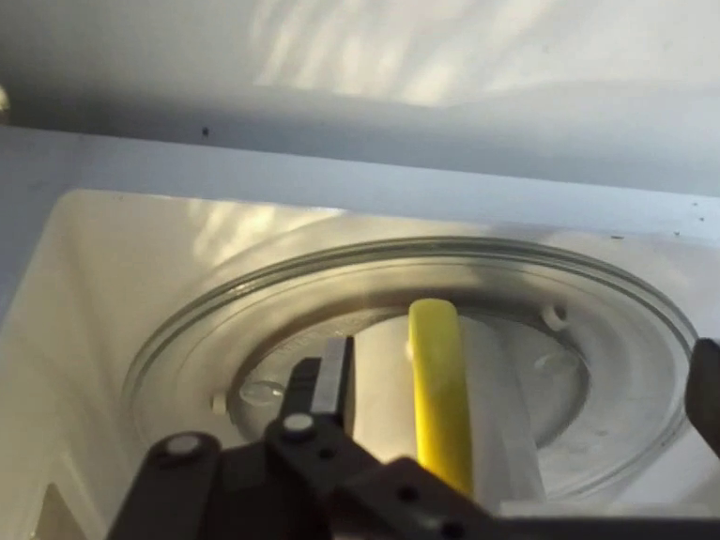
(1) What's the additional depth of the spot at (x=605, y=187) compared with the spot at (x=684, y=10)?
[A] 2.4 cm
[B] 3.9 cm
Solution: [B] 3.9 cm
(2) In three-dimensional space, how far apart are the spot at (x=45, y=500) and the spot at (x=702, y=136)?
[A] 27.4 cm
[B] 16.6 cm
Solution: [A] 27.4 cm
(3) how far away is the spot at (x=702, y=136) from the camera in this shot
[A] 88.8 cm
[B] 167.6 cm
[C] 47.1 cm
[D] 25.0 cm
Solution: [D] 25.0 cm
(4) How far off is the spot at (x=684, y=10) from the spot at (x=252, y=280)?
[A] 17.3 cm
[B] 8.6 cm
Solution: [A] 17.3 cm
(5) So how far is the spot at (x=674, y=285) from the spot at (x=333, y=217)?
[A] 13.9 cm
[B] 30.6 cm
[C] 67.1 cm
[D] 147.1 cm
Solution: [A] 13.9 cm
(6) Estimate depth: the spot at (x=674, y=285).
[A] 37.3 cm
[B] 25.0 cm
Solution: [B] 25.0 cm
(7) What's the distance from my viewpoint to the spot at (x=45, y=500)?
[A] 21.7 cm
[B] 10.7 cm
Solution: [A] 21.7 cm
(8) What's the depth to the spot at (x=333, y=217)?
[A] 48.8 cm
[B] 107.2 cm
[C] 235.7 cm
[D] 22.2 cm
Solution: [D] 22.2 cm
